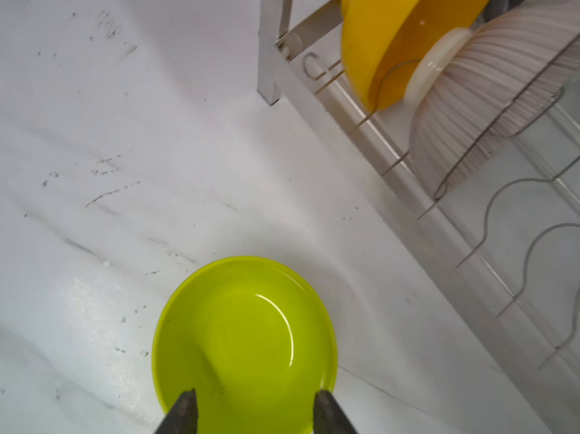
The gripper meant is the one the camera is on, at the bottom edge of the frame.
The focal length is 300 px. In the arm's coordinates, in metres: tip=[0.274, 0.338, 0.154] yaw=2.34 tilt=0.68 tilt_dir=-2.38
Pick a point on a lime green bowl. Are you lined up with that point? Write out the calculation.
Lime green bowl: at (243, 344)
Where the gripper would land if lowered vertically: (247, 348)
Offset right in the image: about -0.004 m
Offset up in the image: about 0.003 m
Image right, in the arm's axes = (cos(yaw), sin(yaw)) = (cos(2.34), sin(2.34)) = (-0.696, 0.718)
Image up, in the arm's axes = (-sin(yaw), cos(yaw)) = (-0.718, -0.696)
Move = offset right * image right + offset up * image up = -0.004 * (-0.696, 0.718) + 0.003 * (-0.718, -0.696) = (0.001, -0.005) m
Target = tip + move = (0.274, 0.338) + (0.001, -0.005) = (0.275, 0.333) m
Length of the move = sqrt(0.001^2 + (-0.005)^2) = 0.005 m
Lined up (within 0.02 m)? 0.005 < 0.02, so yes
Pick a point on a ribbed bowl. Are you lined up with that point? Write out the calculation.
Ribbed bowl: at (505, 76)
Where the gripper would land if lowered vertically: (247, 348)
Offset right in the image: about 0.119 m
Offset up in the image: about 0.127 m
Image right, in the arm's axes = (cos(yaw), sin(yaw)) = (cos(2.34), sin(2.34)) = (-0.696, 0.718)
Image up, in the arm's axes = (-sin(yaw), cos(yaw)) = (-0.718, -0.696)
Move = offset right * image right + offset up * image up = 0.119 * (-0.696, 0.718) + 0.127 * (-0.718, -0.696) = (-0.174, -0.003) m
Target = tip + move = (0.274, 0.338) + (-0.174, -0.003) = (0.100, 0.335) m
Length of the move = sqrt((-0.174)^2 + (-0.003)^2) = 0.174 m
Lined up (within 0.02 m)? 0.174 >= 0.02, so no
